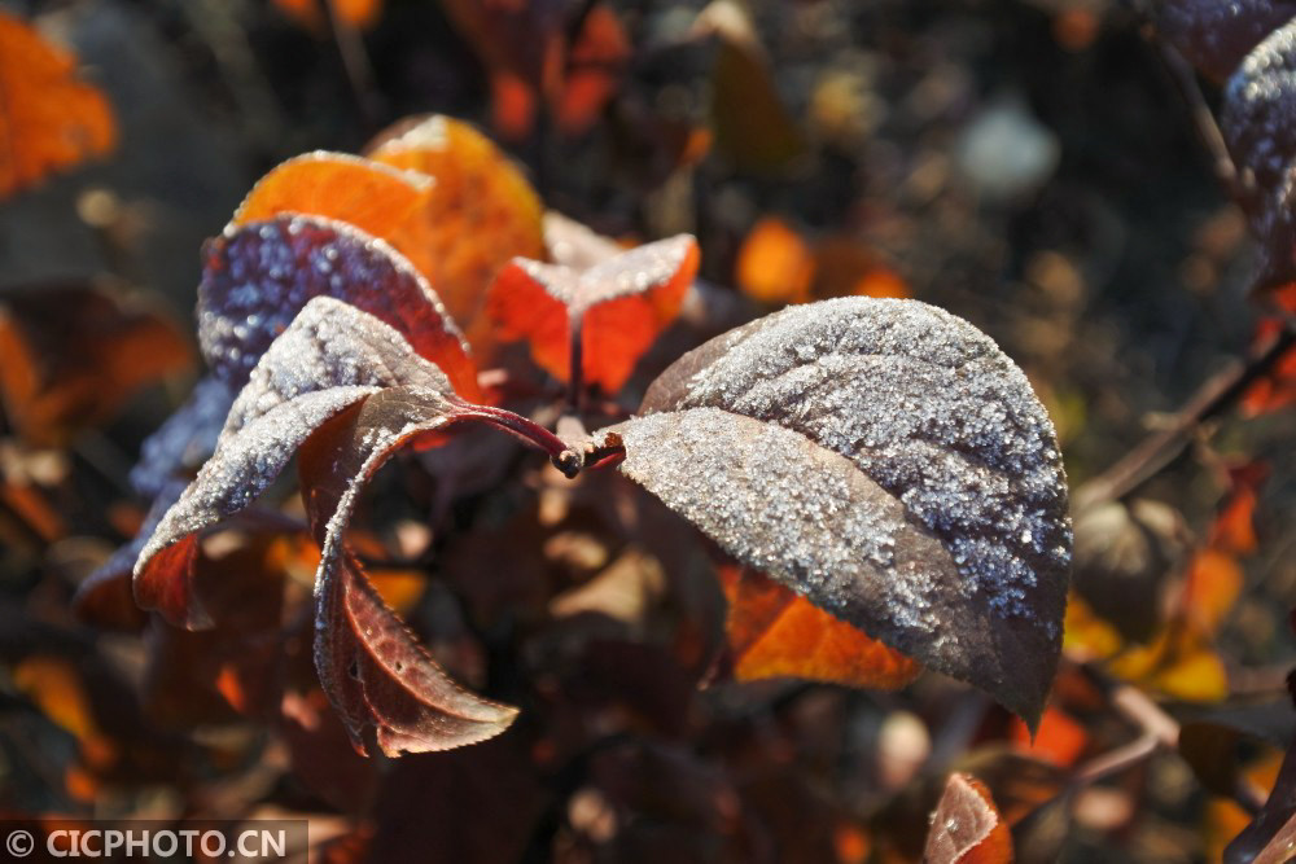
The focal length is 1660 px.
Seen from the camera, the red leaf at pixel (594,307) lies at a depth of 21.5 cm.
